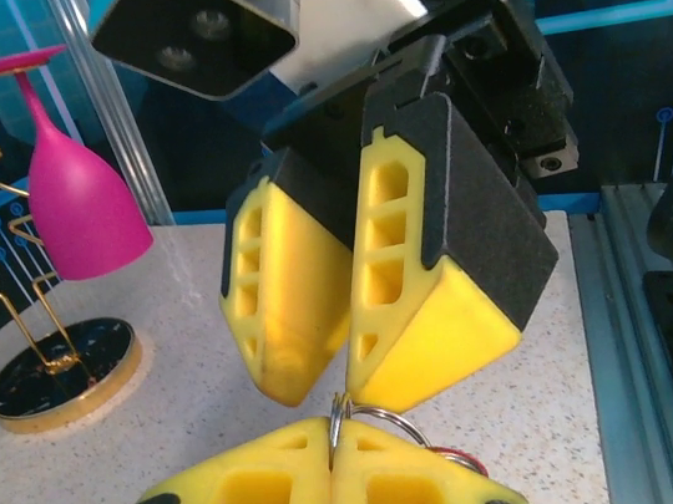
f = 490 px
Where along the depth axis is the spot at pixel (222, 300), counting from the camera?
5.9 in
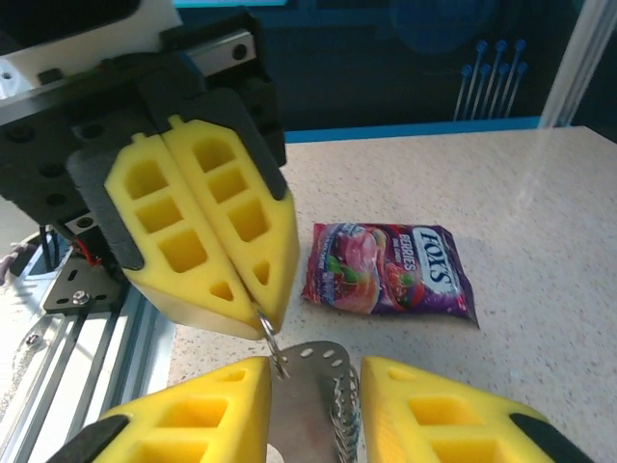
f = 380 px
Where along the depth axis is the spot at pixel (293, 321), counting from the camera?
13.7 in
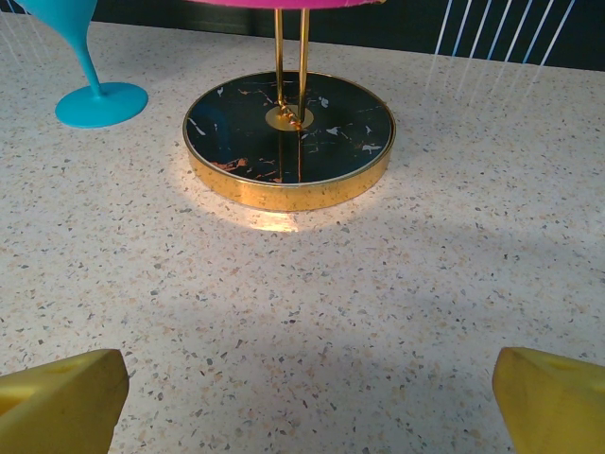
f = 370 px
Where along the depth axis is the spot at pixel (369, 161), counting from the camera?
9.4 in
